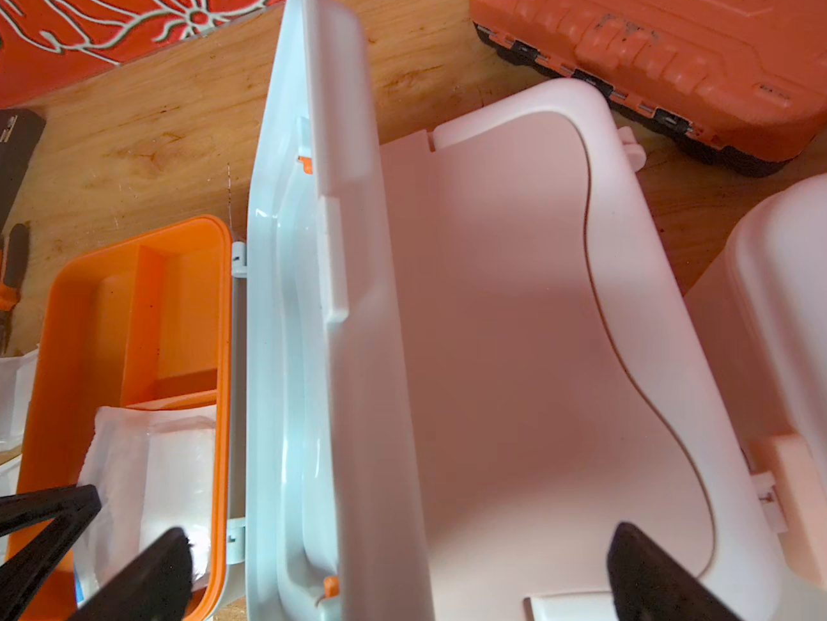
What's the left-right, up-down, front-back correction to get the jaws on the raised lid at (326, 329), in metres? Round it.
left 0.02, up 0.04, forward 0.03
